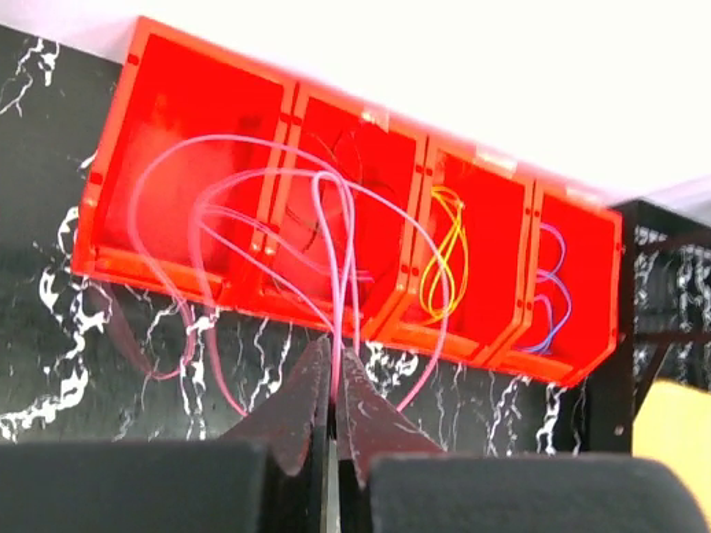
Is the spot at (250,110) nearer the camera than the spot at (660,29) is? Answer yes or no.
no

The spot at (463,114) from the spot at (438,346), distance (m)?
Close to 0.201m.

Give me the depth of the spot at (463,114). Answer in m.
About 0.454m from the camera.

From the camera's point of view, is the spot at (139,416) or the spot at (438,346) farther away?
The spot at (438,346), by depth.

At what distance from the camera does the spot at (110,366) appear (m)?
0.397m, roughly.

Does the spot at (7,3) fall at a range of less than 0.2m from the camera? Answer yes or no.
no

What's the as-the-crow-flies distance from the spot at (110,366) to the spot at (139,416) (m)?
Roughly 0.045m.

